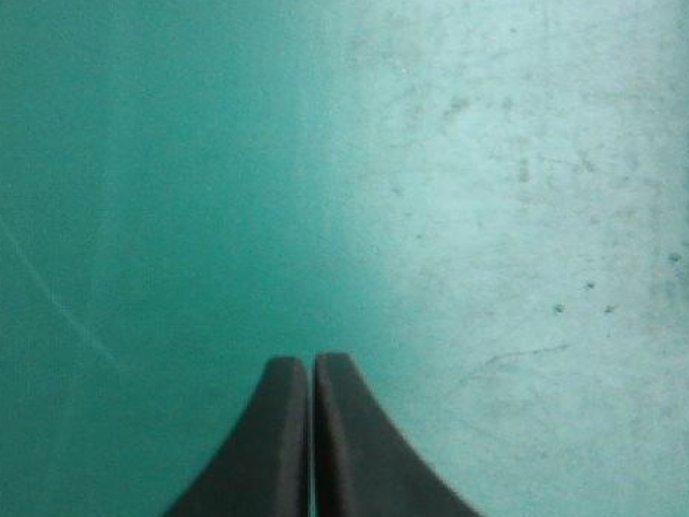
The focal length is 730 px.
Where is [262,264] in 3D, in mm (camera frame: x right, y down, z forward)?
(-29, 2, 256)

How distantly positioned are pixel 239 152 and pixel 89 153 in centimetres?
5.4

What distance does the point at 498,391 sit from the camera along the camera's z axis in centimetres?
26.1

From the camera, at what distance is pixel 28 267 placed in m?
0.255

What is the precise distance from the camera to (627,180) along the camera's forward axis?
25.9 cm

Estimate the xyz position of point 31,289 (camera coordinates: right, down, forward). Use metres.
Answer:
(-0.111, 0.011, 0.255)

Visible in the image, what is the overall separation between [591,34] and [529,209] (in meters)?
0.064

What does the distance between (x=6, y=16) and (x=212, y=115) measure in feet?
0.268

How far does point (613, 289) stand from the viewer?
261 mm

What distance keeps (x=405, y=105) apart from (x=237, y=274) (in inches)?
3.31

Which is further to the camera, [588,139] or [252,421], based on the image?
[588,139]

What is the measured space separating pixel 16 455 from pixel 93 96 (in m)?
0.130

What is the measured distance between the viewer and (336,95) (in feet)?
0.834

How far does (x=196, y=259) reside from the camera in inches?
10.07

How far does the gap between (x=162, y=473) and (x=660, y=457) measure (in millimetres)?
172

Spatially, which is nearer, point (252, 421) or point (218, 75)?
point (252, 421)

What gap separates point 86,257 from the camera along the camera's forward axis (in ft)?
0.837

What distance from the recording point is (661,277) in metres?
0.261

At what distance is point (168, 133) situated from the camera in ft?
0.832

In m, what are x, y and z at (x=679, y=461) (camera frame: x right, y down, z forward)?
(0.114, 0.069, 0.264)
